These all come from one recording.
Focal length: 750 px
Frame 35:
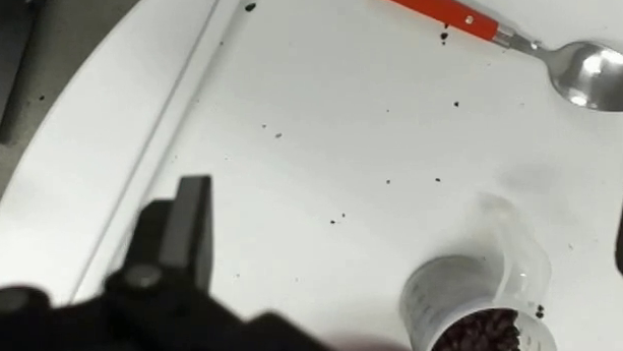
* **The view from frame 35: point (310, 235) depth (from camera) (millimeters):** 519
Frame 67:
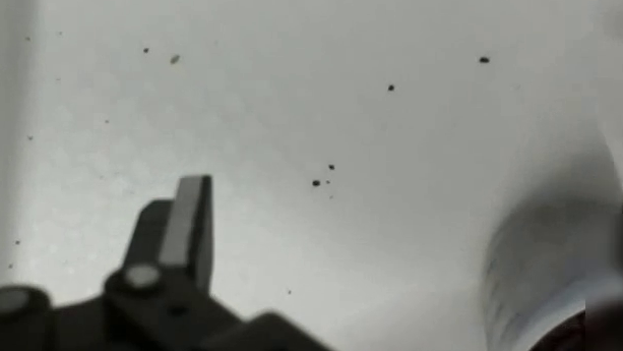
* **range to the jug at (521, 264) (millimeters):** 259
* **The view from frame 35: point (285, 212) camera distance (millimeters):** 511
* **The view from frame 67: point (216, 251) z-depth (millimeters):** 304
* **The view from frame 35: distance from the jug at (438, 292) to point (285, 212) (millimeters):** 113
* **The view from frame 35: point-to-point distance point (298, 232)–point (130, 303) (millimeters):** 410
